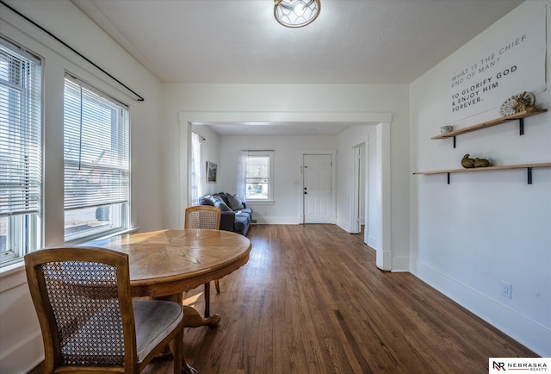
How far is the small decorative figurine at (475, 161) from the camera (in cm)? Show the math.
Endpoints: (460, 162), (490, 162)
True size ≈ 26.0 cm
Size in the image = 490 - 460 = 30 px
Focal length ≈ 220 px
Distance = focal length · true size / size in the image = 220 · 26.0 / 30 = 190.7 cm
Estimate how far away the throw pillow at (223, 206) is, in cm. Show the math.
Endpoints: (216, 200), (231, 211)
True size ≈ 37.3 cm
Size in the image = √((231 - 216)² + (211 - 200)²) = 19 px
Distance = focal length · true size / size in the image = 220 · 37.3 / 19 = 431.9 cm
